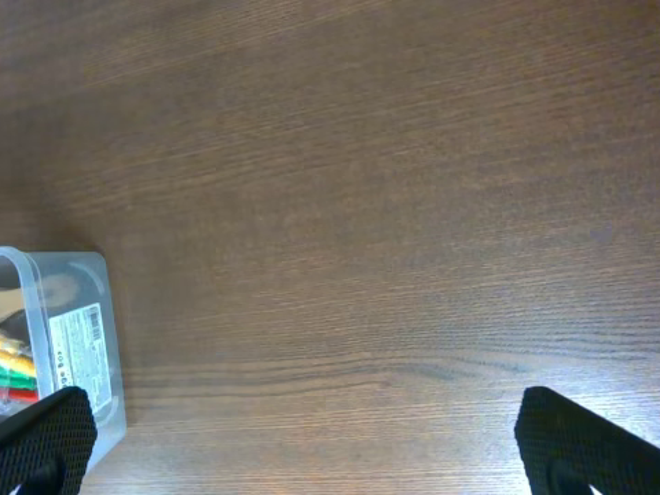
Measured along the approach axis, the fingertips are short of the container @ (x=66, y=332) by 18.6 centimetres.
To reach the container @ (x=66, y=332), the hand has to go left.
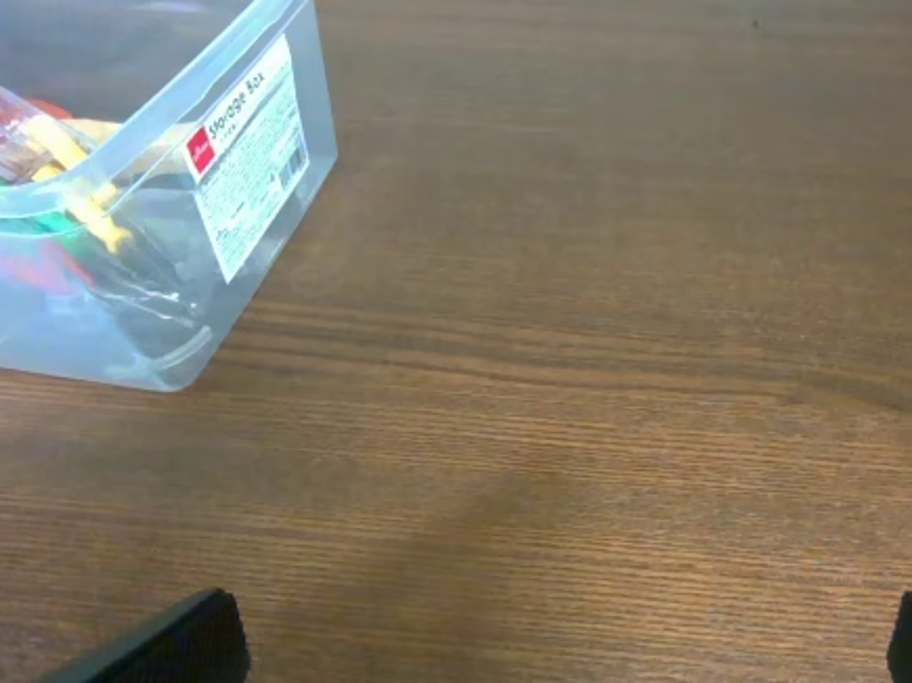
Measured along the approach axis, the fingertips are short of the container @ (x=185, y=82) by 15.0 centimetres.
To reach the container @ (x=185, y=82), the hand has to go left.
